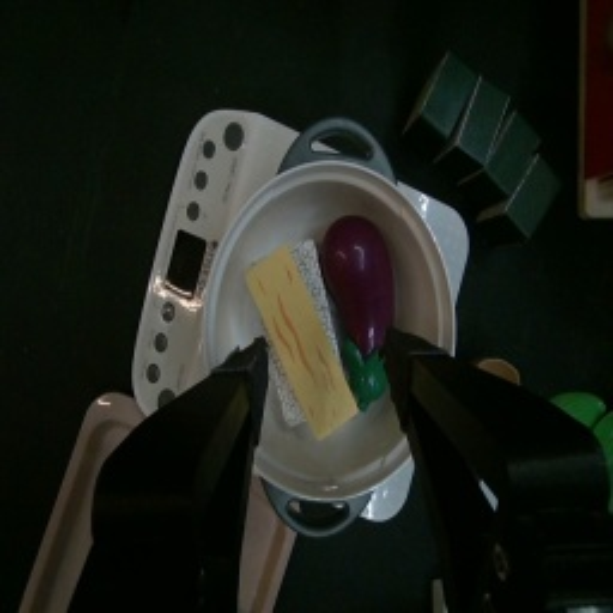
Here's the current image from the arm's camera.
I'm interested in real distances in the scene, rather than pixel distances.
distance from the point at (183, 413) to the point at (556, 470)? Approx. 80 millimeters.
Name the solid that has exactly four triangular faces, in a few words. A tetrahedron
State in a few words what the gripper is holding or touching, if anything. Nothing clearly; possibly touching pot contents
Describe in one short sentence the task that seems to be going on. The robot seems to be putting toy food into a container or taking it out.
What's the as-the-crow-flies distance from the glossy purple eggplant at (360, 274) to the spot at (300, 329)? Approx. 36 millimeters.
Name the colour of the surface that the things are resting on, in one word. Black
